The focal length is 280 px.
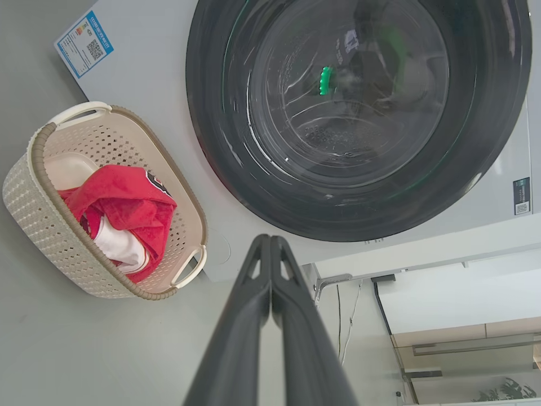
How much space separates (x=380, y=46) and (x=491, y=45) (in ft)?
0.468

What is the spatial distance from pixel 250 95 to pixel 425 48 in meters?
0.271

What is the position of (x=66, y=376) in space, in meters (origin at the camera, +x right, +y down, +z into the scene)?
(-0.286, 0.244, 0.366)

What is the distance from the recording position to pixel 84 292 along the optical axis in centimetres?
41.6

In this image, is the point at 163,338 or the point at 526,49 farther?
the point at 163,338

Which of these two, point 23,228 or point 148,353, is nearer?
point 23,228

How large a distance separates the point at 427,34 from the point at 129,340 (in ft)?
2.221

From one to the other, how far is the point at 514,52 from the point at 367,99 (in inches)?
7.57

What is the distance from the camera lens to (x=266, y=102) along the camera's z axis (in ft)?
1.558

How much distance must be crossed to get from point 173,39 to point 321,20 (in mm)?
231

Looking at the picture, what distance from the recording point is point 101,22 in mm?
455

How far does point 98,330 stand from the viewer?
426mm

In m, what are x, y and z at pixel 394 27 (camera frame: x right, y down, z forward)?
(0.179, -0.253, 0.394)

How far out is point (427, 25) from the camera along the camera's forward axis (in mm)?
374

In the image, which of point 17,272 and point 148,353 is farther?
point 148,353

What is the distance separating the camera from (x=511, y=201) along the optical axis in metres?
0.469

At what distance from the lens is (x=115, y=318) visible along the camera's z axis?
456mm

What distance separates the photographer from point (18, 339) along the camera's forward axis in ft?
1.064

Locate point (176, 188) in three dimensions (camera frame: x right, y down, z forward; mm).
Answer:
(-176, -28, 521)

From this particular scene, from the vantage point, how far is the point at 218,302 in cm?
73.3

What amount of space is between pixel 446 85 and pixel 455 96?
21mm
